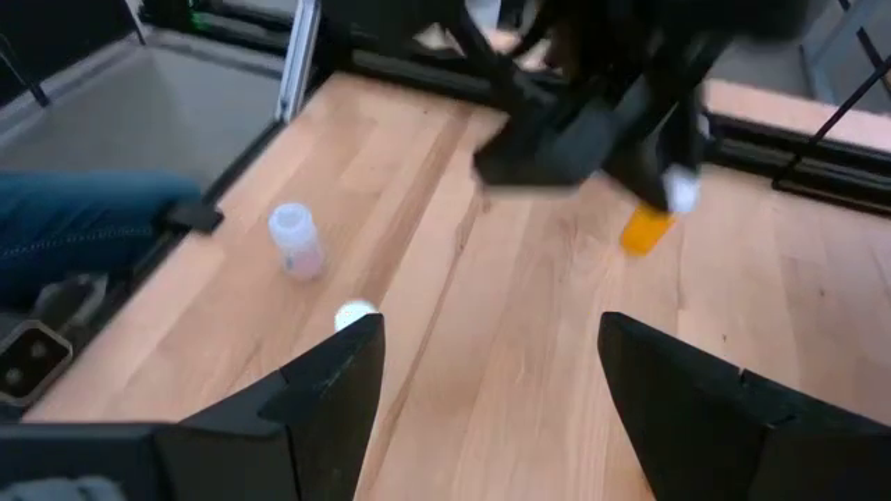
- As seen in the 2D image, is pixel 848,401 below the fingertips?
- Yes.
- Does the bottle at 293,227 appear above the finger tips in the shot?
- Yes.
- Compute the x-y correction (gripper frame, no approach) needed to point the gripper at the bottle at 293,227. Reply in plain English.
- The gripper should go 4.9 inches left and 1.6 inches down.
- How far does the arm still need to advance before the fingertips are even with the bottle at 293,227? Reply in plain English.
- 8.5 inches along the approach axis.
